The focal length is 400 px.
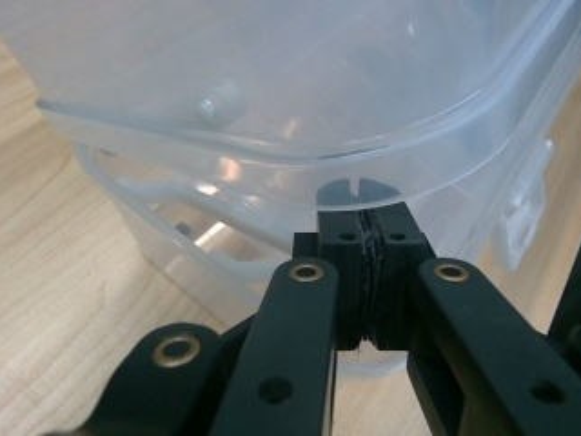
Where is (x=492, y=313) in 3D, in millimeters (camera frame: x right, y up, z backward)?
(34, -16, -63)

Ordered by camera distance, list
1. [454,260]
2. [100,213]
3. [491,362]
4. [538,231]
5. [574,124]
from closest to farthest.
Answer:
1. [491,362]
2. [454,260]
3. [100,213]
4. [538,231]
5. [574,124]

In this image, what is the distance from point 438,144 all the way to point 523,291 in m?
0.239

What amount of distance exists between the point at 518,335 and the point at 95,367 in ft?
0.787

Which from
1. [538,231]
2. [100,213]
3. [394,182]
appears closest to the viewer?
[394,182]

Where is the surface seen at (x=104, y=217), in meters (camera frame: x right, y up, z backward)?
(-0.127, 0.001, -0.282)

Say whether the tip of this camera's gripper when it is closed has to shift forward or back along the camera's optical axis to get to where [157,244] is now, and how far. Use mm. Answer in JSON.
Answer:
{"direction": "forward", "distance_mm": 147}

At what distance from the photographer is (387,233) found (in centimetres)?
8.8

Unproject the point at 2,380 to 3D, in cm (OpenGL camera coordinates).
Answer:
(-15.6, -8.9, -22.9)

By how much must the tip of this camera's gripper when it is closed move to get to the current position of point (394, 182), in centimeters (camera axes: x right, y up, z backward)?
(1.5, 0.5, -0.2)

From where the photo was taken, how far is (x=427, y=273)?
2.96 inches

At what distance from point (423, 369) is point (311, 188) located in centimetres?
5.7

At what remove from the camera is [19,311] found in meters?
0.247

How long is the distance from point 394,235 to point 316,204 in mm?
32

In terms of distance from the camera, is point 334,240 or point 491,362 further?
point 334,240

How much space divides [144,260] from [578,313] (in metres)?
0.364

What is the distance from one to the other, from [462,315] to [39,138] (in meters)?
0.334

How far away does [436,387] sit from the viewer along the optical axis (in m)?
0.073

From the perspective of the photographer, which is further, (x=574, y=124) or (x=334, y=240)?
(x=574, y=124)

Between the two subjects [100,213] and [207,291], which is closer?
[207,291]

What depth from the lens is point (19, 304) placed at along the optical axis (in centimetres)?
24.9

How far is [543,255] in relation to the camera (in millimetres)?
302

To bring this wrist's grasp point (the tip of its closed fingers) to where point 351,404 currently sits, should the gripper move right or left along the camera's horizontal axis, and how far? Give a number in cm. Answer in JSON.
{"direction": "right", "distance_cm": 2.3}

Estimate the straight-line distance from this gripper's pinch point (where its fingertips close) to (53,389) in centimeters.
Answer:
21.3

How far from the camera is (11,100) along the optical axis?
1.061 feet

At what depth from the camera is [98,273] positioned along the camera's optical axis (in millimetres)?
262

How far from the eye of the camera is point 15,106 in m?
0.321
